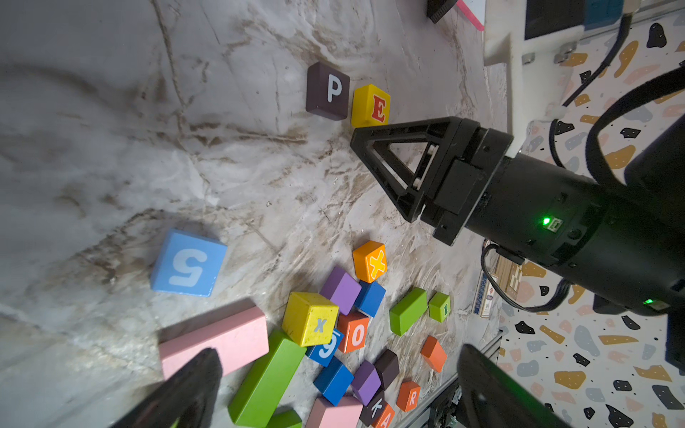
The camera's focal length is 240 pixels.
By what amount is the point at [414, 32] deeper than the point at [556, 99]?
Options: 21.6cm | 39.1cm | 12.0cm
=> 12.0cm
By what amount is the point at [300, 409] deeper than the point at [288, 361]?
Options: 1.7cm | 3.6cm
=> 3.6cm
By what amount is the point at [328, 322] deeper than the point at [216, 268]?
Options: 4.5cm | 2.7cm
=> 4.5cm
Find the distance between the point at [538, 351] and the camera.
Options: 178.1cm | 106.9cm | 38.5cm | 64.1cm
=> 64.1cm
